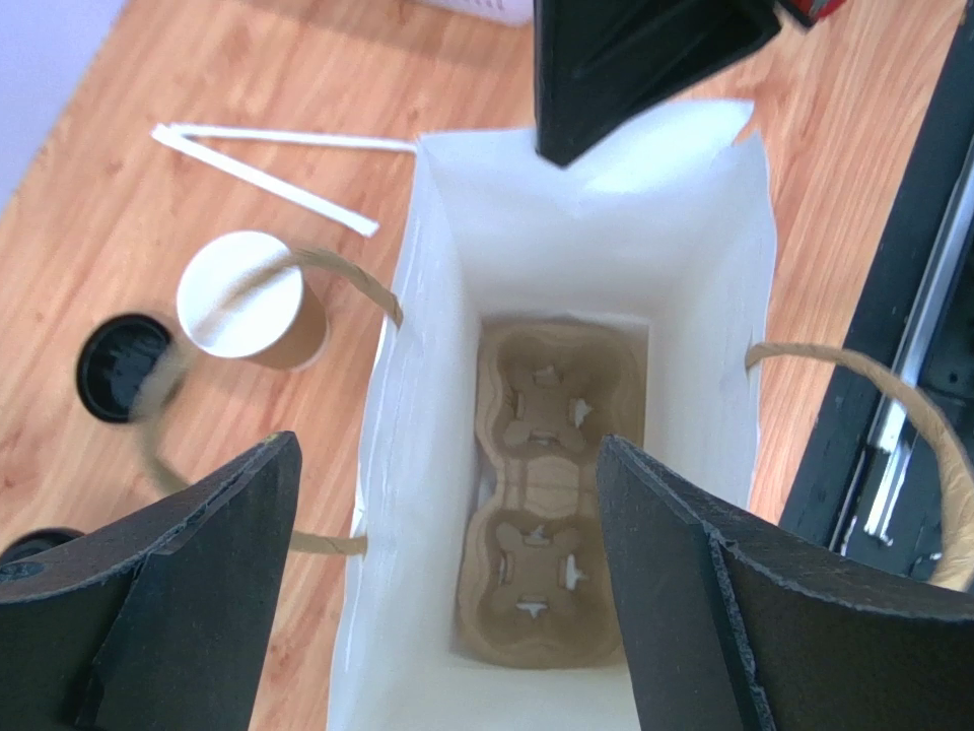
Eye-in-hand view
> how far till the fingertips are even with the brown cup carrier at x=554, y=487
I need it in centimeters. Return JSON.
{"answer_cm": 12.6}
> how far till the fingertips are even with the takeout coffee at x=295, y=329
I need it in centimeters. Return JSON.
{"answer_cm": 22.3}
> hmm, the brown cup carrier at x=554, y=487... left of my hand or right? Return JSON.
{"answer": "right"}
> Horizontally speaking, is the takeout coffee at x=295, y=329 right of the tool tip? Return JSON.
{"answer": false}
